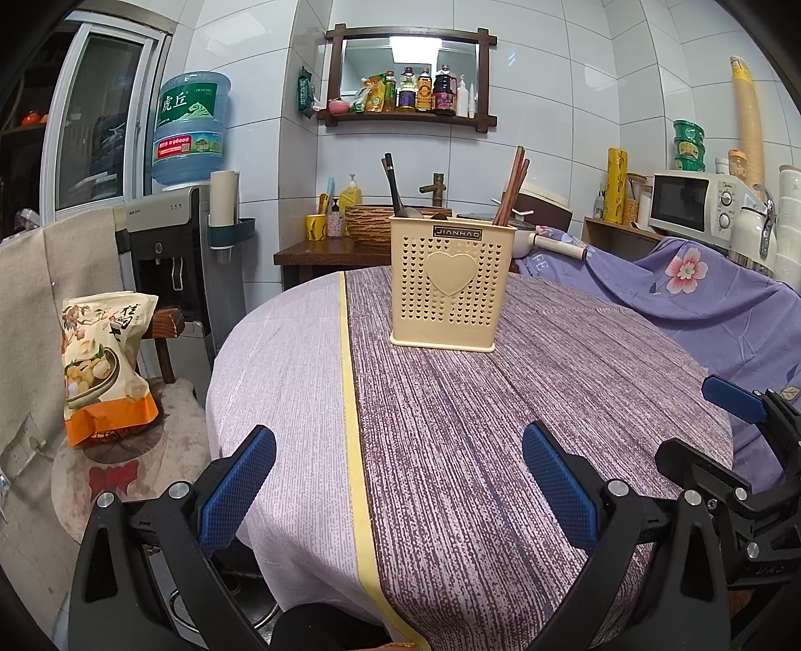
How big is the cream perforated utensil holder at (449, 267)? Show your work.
Physical size: about 13.0 cm
Edges: (392, 279), (504, 287)
Size in the image = sqrt((504 - 392)^2 + (287 - 279)^2) = 112 px
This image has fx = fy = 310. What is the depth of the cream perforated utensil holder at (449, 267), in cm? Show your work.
Depth = focal length * physical size / size in the image = 310 * 13.0 / 112 = 36.0 cm
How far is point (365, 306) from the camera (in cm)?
49.4
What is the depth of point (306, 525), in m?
0.159
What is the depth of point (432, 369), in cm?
33.4
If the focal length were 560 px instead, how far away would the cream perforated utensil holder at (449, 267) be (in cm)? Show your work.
Depth = focal length * physical size / size in the image = 560 * 13.0 / 112 = 65.0 cm
